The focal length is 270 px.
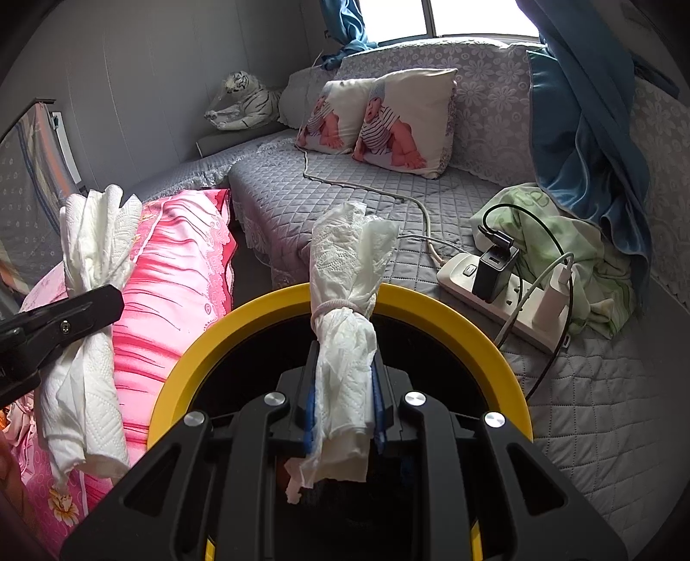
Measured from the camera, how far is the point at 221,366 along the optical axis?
0.685 ft

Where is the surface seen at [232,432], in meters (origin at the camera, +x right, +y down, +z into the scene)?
(-0.034, 0.046, 0.066)

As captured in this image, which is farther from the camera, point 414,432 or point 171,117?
point 171,117

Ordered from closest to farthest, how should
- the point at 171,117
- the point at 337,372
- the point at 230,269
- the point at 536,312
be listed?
1. the point at 337,372
2. the point at 536,312
3. the point at 230,269
4. the point at 171,117

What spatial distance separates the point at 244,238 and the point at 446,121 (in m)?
0.87

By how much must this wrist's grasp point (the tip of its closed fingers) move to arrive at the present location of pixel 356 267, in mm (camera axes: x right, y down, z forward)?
(6, -44, 16)

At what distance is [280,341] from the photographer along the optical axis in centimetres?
24.5

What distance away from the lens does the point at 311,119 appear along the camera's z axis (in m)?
1.06

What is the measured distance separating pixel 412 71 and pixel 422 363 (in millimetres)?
860

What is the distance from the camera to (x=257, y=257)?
0.89 metres

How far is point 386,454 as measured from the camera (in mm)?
66

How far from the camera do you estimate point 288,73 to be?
179.4 cm

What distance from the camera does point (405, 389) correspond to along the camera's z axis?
87 millimetres

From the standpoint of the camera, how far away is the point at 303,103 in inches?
58.10

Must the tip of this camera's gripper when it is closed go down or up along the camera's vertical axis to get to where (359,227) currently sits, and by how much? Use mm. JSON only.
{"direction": "up", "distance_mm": 69}

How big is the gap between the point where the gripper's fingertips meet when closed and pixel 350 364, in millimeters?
33

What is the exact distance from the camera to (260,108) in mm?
1681

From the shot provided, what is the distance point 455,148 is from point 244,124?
1650 millimetres

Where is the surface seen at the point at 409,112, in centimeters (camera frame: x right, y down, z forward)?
(19.7, -50.8, 66.8)

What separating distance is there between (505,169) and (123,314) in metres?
0.88

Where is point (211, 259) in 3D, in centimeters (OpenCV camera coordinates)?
(-23.0, -3.7, 41.9)

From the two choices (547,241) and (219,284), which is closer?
(547,241)

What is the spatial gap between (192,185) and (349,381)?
4.709 feet

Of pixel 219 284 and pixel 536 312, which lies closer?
pixel 536 312

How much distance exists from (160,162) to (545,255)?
2.49 meters

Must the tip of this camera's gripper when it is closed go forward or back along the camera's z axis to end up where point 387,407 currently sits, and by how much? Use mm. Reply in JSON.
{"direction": "back", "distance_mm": 52}

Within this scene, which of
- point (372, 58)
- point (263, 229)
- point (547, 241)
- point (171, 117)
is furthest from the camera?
point (171, 117)
